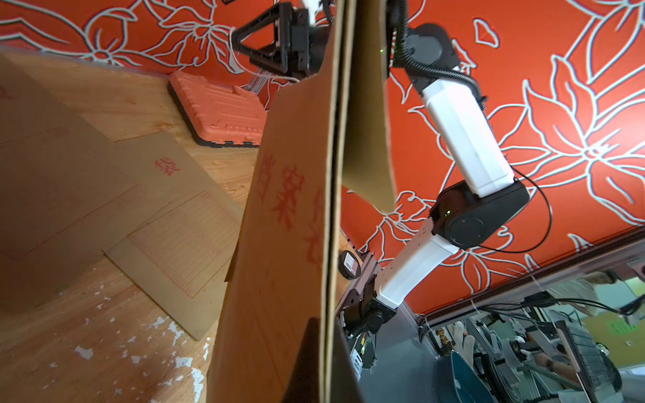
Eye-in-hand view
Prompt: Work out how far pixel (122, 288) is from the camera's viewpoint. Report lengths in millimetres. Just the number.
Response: 338

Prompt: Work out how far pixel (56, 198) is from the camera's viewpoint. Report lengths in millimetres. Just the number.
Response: 336

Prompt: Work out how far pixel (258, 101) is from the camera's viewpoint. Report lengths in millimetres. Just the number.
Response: 767

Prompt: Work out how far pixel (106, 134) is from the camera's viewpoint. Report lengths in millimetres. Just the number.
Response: 432

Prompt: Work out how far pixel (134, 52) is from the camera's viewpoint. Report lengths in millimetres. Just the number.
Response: 551

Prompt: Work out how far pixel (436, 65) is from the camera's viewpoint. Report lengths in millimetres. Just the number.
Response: 287

